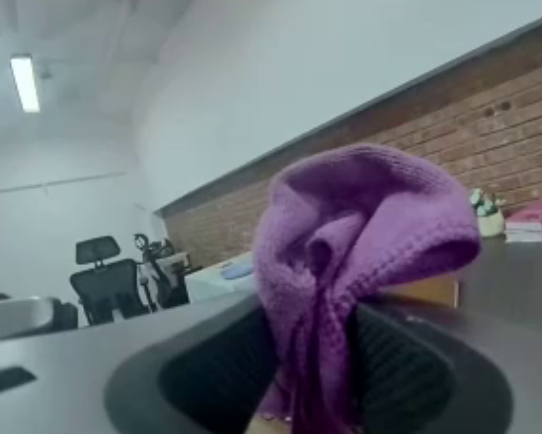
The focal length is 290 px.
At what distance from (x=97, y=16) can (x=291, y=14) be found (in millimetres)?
2037

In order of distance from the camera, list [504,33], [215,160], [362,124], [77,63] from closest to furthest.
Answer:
[504,33] < [362,124] < [215,160] < [77,63]

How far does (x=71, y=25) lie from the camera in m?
2.079

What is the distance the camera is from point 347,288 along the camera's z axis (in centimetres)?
10.1

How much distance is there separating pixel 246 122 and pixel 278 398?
6.200 feet

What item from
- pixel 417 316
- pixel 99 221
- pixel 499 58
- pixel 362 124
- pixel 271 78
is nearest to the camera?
pixel 417 316

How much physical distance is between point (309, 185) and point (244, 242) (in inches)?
97.15

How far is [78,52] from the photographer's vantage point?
8.207 feet

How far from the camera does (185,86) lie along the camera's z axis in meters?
2.459

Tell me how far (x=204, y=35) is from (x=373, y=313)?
2.511 metres

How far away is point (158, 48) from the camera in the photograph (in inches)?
108.98

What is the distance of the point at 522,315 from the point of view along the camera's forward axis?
1.502 feet

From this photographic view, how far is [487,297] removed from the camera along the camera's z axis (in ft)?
1.889

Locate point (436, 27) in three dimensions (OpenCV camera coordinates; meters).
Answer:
(0.607, -0.680, 0.793)

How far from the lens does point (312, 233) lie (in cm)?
10.9

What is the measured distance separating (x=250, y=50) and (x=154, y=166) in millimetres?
2422

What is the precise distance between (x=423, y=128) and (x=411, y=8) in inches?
20.31

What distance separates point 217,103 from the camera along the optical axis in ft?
6.856

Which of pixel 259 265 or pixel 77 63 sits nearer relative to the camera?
pixel 259 265

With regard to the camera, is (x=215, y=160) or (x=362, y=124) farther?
(x=215, y=160)

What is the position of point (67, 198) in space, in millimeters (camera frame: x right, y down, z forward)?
(-2833, -138, 3670)

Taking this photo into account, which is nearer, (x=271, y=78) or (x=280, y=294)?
(x=280, y=294)

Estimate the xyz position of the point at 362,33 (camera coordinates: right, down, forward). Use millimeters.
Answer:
(388, -788, 1030)
